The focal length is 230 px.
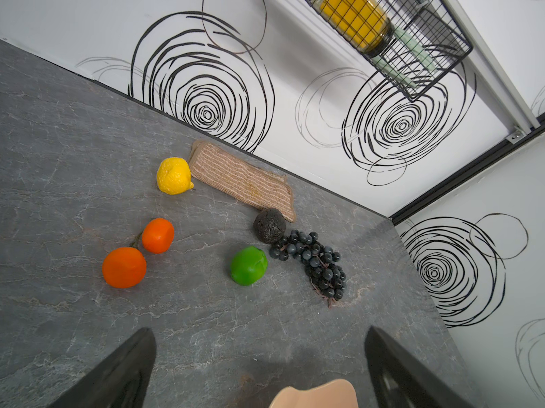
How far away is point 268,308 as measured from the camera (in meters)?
0.353

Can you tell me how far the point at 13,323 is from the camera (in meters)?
0.192

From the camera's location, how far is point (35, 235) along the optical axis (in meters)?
0.237

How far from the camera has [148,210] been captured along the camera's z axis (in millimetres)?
331

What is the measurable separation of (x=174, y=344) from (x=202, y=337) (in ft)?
0.109

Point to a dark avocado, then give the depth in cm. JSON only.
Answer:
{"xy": [269, 225], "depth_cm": 39.3}

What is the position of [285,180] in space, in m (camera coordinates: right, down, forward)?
(0.032, -0.055, 0.583)

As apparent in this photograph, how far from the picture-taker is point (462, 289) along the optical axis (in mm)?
690

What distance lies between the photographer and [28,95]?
322mm

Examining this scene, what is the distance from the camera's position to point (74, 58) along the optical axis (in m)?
0.419

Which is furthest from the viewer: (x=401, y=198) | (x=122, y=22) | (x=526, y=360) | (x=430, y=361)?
(x=401, y=198)

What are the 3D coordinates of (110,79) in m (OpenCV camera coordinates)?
(-0.329, -0.236, 0.451)

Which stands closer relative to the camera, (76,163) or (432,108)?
(76,163)

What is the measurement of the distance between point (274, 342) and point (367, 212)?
1.873ft

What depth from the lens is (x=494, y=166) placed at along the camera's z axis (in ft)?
2.360

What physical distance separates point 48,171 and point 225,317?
291mm

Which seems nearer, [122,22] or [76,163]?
[76,163]

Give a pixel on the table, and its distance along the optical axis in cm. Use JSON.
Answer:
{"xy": [25, 159], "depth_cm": 27.3}

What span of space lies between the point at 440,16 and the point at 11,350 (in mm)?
723
